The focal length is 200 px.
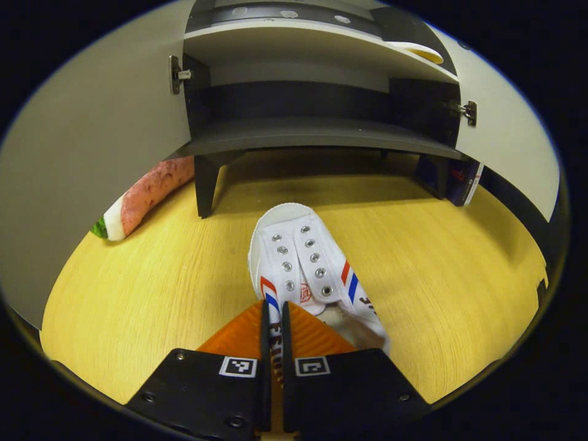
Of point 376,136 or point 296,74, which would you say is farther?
point 296,74

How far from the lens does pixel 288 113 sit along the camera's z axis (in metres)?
0.41

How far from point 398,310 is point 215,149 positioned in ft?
0.98

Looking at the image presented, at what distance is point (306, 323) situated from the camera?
0.10 metres

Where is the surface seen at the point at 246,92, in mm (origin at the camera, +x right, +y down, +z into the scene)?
(-101, -340, 356)

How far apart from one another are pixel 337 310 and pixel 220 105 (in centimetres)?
49.7

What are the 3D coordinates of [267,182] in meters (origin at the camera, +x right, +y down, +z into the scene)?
(-0.052, -0.086, 0.378)

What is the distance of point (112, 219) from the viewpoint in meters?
0.22

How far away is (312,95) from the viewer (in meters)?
0.39

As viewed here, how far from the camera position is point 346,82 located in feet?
1.20

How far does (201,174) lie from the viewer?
0.866ft

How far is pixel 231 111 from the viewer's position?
38.3 centimetres

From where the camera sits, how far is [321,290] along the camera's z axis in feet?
0.48

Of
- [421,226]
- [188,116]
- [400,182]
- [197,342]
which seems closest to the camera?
[197,342]

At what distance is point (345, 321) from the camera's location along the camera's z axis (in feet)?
0.43

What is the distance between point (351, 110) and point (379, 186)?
253 millimetres

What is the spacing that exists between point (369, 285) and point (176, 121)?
1.005ft

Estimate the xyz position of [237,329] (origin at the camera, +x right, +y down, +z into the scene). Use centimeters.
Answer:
(-3.0, 7.0, 9.1)

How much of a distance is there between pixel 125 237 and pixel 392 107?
27.54 inches

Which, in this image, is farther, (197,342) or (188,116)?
(188,116)

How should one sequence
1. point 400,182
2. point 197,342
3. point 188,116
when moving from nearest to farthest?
point 197,342, point 188,116, point 400,182

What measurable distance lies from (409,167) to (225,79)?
1.803 ft
